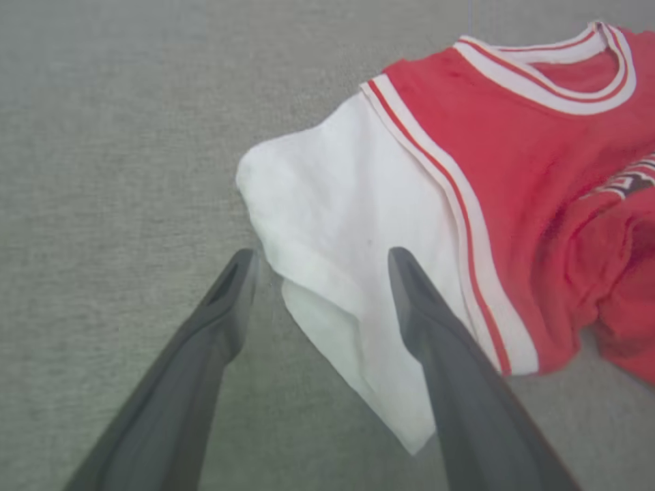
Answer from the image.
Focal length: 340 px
**Question:** Could you estimate how far point (x=181, y=32) is from the camera? Tell me briefly.
**Answer:** From the lens, point (x=181, y=32) is about 21 centimeters away.

**Question:** What is the true 3D distance from point (x=110, y=283) to point (x=174, y=46)? Tell me briefly.
**Answer:** The straight-line distance between point (x=110, y=283) and point (x=174, y=46) is 15 centimeters.

**Question:** I'd like the distance from the camera to point (x=110, y=283). Tell me briefly.
**Answer:** Point (x=110, y=283) sits 14 centimeters from the camera.

**Question:** Point (x=170, y=269) — depth? Tell me briefly.
**Answer:** The distance from the camera to point (x=170, y=269) is 14 centimeters.

**Question:** Which sits further from the lens, point (x=267, y=48) or point (x=212, y=181)? Tell me briefly.
**Answer:** When point (x=212, y=181) and point (x=267, y=48) are compared by camera distance, the farther is point (x=267, y=48).

**Question:** Please verify whether the lens is less than 42 centimeters from point (x=174, y=46). (Y/N)
**Answer:** Y

**Question:** Not the pixel distance, the real one: how far is point (x=181, y=32) from point (x=212, y=181)? Tell me briefly.
**Answer:** The Euclidean distance from point (x=181, y=32) to point (x=212, y=181) measures 12 centimeters.

**Question:** Find the distance between point (x=634, y=52) and the camera. Tell me briefly.
**Answer:** Along the camera's viewing axis, point (x=634, y=52) is 23 centimeters out.

